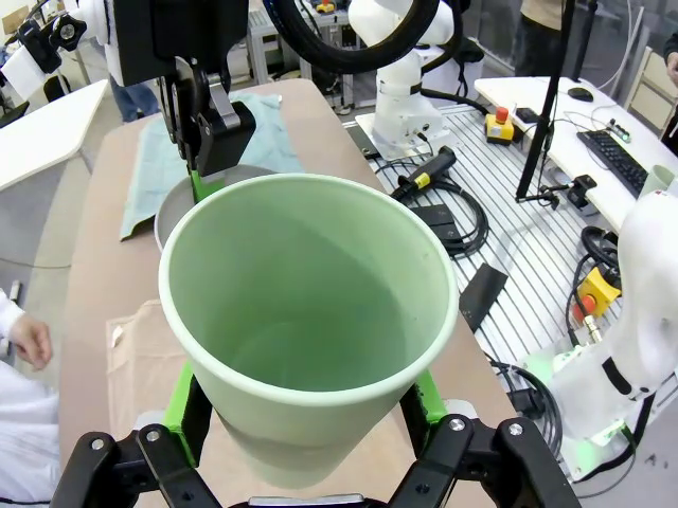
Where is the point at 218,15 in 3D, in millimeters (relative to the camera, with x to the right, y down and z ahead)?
(-60, -132, 170)

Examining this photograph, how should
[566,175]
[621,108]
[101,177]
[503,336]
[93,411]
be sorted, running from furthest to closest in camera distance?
[621,108] → [566,175] → [101,177] → [503,336] → [93,411]

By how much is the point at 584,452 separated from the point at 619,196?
2.123 ft

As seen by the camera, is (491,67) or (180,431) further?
(491,67)

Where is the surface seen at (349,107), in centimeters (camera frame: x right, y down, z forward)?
(12.3, -107.8, 253.2)

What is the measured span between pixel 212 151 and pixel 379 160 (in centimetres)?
81.0

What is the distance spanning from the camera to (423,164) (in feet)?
2.882

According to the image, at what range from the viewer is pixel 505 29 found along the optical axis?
10.563 feet

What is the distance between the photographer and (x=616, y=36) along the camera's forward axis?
254.4 cm

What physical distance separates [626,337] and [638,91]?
2.760 m

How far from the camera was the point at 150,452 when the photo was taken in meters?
0.084

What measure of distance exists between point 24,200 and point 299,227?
3.195 meters

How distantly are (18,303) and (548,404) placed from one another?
2.452m

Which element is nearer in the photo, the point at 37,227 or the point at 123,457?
the point at 123,457

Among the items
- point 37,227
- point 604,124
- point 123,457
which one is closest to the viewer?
point 123,457

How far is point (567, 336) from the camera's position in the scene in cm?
60.3

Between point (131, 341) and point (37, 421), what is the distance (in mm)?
196

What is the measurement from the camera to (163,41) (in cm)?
17.0

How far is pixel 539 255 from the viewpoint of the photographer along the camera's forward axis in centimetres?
74.6

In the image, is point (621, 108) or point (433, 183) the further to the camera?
point (621, 108)

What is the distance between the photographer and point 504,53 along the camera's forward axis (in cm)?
336.4

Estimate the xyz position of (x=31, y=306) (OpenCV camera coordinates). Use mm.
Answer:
(-1685, 249, 1684)

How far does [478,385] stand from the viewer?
439 mm
